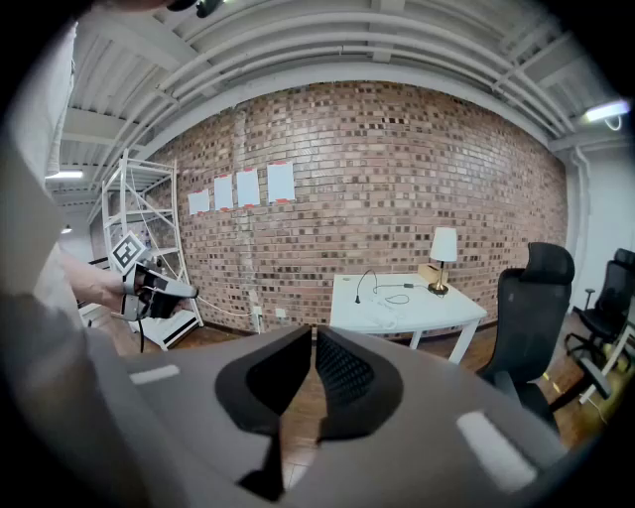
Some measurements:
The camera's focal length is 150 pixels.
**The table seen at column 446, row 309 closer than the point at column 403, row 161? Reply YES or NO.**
YES

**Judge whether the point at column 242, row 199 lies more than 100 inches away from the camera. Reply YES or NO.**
NO

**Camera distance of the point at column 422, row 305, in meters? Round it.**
0.65

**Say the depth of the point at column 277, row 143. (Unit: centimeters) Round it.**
101

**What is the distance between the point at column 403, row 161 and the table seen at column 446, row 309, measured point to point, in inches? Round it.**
40

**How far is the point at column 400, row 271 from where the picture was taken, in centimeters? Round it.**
109

